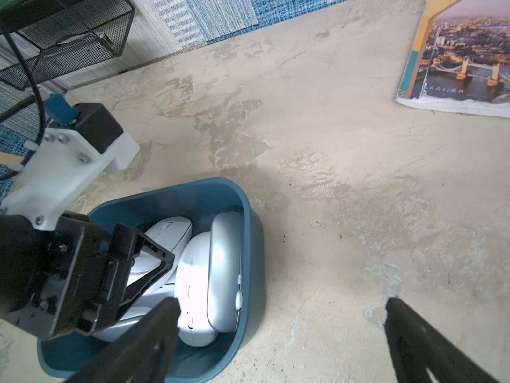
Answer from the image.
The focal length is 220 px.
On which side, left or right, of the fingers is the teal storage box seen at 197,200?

Left.

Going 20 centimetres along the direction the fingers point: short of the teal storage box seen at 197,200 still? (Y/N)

N.

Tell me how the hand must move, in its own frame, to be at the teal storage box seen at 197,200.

Left by 10.4 centimetres, down by 3.9 centimetres, forward by 16.4 centimetres.

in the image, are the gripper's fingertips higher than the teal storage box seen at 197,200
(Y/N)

N.

